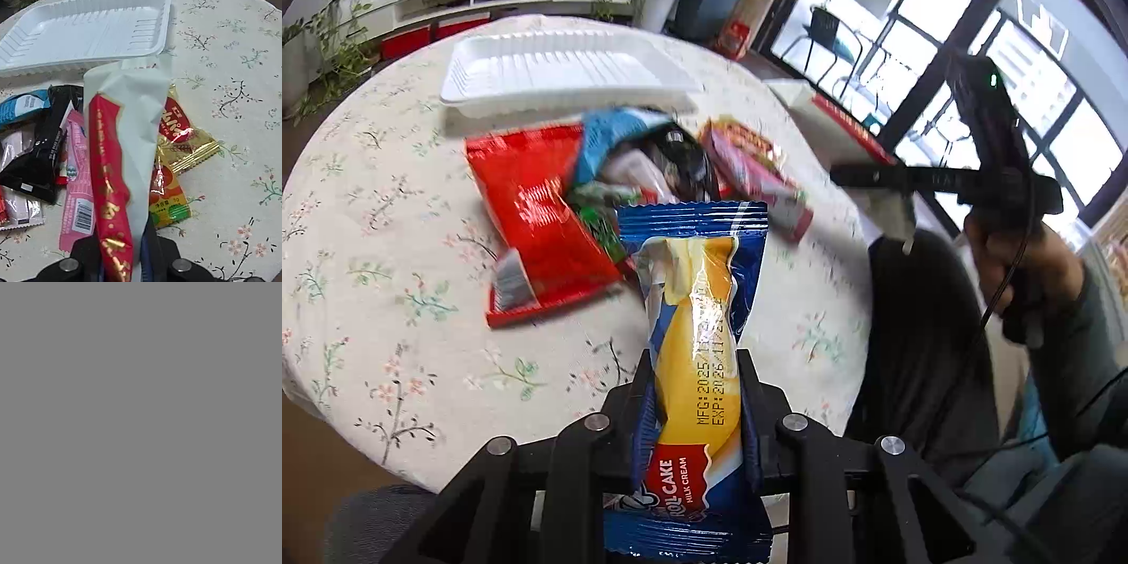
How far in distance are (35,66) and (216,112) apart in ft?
0.71

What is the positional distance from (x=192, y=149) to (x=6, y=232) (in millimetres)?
181

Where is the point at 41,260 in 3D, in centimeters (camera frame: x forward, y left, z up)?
(16.9, 7.9, -9.6)

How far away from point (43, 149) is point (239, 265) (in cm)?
17.9

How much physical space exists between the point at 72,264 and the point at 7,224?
0.14 metres

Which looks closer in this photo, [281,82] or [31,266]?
[31,266]

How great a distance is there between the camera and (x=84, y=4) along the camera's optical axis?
1.235ft

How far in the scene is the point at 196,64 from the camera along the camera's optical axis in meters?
0.27

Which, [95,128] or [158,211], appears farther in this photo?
[158,211]

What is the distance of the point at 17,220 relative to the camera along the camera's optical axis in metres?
0.18

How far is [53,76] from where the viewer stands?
0.982 ft

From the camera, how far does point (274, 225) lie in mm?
158

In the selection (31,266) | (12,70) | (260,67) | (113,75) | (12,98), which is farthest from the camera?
(12,70)

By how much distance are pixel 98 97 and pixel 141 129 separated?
2.7 cm

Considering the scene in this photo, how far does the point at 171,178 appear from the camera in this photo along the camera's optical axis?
183mm

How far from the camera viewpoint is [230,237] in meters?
0.16

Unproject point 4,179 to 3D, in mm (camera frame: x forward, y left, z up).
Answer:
(182, 115, -31)

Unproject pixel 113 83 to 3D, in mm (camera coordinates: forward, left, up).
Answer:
(127, 14, 31)

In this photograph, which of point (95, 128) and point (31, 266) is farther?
point (31, 266)

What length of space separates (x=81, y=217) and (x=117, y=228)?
66 mm

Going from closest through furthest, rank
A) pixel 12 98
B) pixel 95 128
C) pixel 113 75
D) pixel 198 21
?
pixel 95 128
pixel 113 75
pixel 12 98
pixel 198 21

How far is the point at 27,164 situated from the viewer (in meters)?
0.19

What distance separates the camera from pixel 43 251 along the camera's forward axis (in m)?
0.17
